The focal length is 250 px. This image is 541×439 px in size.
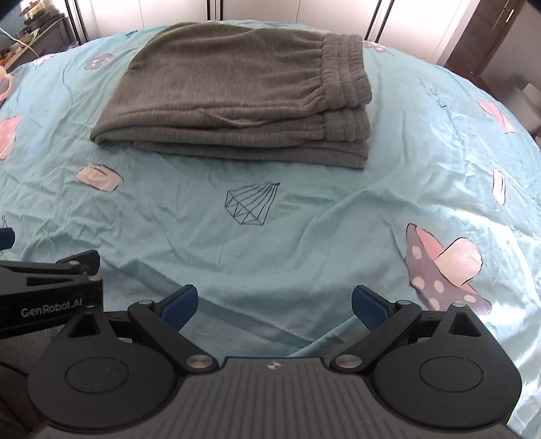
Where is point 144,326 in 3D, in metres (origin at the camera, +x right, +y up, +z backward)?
(-0.043, -0.032, -0.069)

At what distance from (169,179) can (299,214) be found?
0.464 feet

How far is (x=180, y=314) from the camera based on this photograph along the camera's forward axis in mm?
107

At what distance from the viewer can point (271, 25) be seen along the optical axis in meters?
0.429

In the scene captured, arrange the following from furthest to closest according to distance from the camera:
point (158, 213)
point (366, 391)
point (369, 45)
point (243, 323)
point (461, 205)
point (369, 45) > point (461, 205) > point (158, 213) > point (243, 323) > point (366, 391)

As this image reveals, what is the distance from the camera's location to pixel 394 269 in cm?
22.9

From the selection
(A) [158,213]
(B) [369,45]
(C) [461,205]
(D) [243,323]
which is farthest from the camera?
(B) [369,45]

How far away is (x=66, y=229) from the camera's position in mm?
207

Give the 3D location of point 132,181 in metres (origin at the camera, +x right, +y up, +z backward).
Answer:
(-0.157, 0.052, -0.242)

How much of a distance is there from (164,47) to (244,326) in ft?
1.236

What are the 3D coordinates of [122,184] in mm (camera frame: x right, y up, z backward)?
(-169, 49, -238)

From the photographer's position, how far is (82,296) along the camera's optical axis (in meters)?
0.080

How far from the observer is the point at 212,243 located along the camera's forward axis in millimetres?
226

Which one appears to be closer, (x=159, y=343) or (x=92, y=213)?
(x=159, y=343)

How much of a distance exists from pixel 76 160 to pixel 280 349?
0.337 m

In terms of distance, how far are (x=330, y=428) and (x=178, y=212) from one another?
0.230 m

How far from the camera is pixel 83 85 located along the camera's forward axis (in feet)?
1.004

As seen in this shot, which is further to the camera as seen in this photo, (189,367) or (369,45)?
(369,45)

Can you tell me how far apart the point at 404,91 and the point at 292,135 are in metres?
0.264

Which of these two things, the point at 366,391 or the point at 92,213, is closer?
the point at 366,391

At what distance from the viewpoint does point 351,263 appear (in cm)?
22.7

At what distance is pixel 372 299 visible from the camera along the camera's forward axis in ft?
0.354

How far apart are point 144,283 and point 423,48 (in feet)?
5.262
